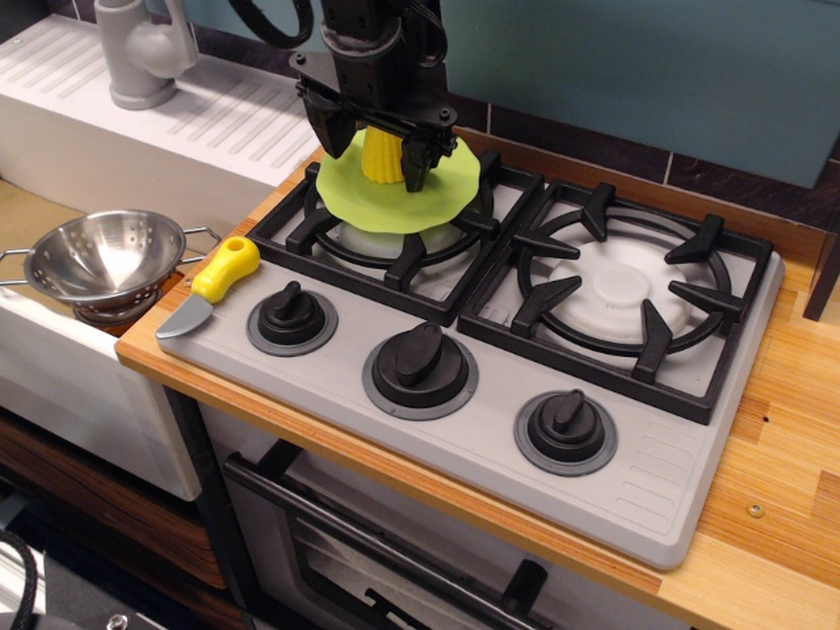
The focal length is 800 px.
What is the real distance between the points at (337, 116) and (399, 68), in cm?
6.9
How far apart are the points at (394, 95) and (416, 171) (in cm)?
5.2
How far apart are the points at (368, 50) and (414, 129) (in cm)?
6.7
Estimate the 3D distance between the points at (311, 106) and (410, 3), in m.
0.099
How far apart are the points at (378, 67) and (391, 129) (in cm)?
6.4
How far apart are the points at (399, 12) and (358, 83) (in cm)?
5.4
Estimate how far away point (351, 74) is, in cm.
43.8
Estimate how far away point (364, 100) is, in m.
0.455
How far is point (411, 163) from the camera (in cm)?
48.8
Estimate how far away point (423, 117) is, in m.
0.458
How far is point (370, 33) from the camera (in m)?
0.400
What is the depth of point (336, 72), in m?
0.443
